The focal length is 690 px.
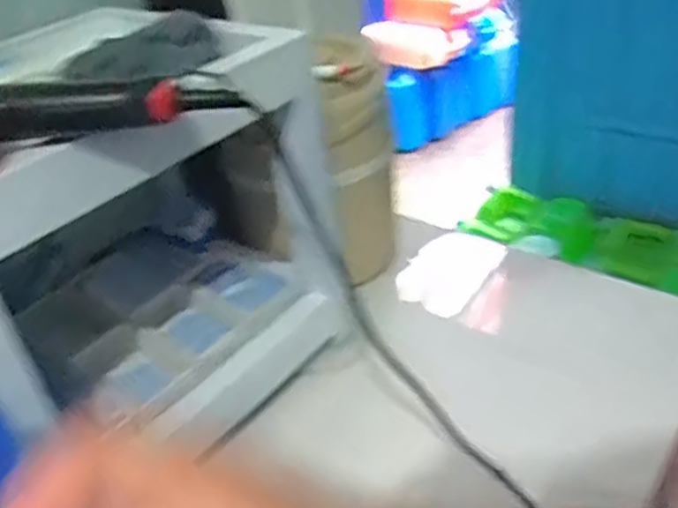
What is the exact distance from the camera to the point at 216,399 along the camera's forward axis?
0.813 m

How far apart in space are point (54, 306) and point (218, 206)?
0.769ft

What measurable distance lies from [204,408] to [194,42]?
0.415m

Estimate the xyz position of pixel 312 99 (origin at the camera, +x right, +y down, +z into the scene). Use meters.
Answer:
(-0.026, -0.147, 0.655)

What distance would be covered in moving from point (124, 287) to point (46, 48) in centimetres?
28.8

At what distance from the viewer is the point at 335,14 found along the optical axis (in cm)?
95.9

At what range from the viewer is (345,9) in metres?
0.955

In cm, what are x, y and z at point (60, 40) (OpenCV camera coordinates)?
(-29.8, -22.9, 74.0)

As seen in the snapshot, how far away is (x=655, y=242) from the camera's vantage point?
175.2cm

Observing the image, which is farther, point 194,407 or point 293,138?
point 194,407

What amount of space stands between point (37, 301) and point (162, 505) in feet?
2.221

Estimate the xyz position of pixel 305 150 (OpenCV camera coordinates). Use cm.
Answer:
(-3.3, -10.5, 69.8)

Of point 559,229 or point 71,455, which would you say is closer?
point 71,455

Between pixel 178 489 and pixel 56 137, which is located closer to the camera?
pixel 178 489

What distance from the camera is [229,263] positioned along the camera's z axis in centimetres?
79.4

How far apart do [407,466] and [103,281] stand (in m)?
0.424

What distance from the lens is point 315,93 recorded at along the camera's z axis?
65.0 cm

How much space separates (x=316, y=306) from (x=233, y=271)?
4.14 inches

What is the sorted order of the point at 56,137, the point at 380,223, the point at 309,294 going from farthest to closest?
1. the point at 380,223
2. the point at 309,294
3. the point at 56,137

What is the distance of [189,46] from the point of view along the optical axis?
24.13 inches

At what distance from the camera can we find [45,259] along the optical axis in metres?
0.826

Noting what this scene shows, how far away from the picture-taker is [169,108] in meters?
0.441

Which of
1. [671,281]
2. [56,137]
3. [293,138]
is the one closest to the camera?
[56,137]
